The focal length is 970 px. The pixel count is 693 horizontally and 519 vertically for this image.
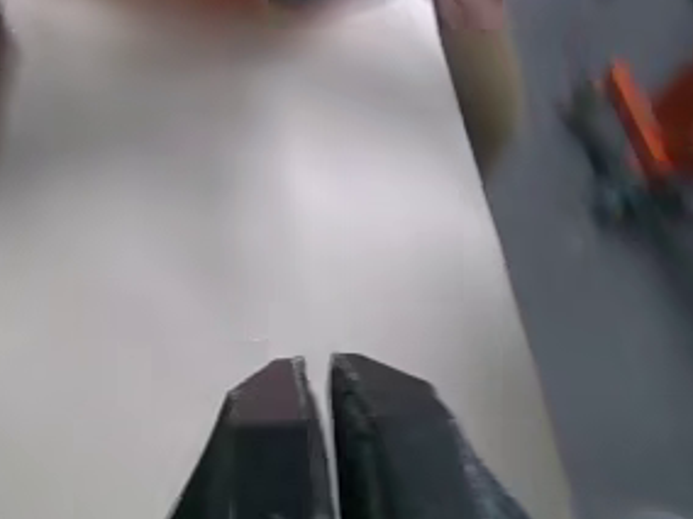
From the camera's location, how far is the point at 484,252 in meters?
0.36

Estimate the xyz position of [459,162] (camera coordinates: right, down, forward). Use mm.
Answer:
(45, -39, 400)

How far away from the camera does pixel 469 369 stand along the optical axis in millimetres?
320

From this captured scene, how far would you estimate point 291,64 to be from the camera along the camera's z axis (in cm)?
39.7

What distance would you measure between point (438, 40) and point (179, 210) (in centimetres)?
20.3

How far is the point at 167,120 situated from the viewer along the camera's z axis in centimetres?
33.7

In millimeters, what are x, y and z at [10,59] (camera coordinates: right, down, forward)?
(-116, -69, 324)

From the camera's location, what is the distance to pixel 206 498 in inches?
2.82

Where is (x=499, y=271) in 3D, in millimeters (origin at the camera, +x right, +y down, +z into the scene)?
(55, 5, 361)

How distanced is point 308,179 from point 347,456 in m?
0.28

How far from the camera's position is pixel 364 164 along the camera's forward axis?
370 mm

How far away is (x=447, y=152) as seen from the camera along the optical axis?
40.2 cm

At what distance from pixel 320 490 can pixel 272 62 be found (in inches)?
13.21

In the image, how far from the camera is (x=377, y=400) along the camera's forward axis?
3.32 inches

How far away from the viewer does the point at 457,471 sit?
0.246 ft

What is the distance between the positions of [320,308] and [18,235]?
9.6 centimetres

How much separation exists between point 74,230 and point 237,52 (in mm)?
133
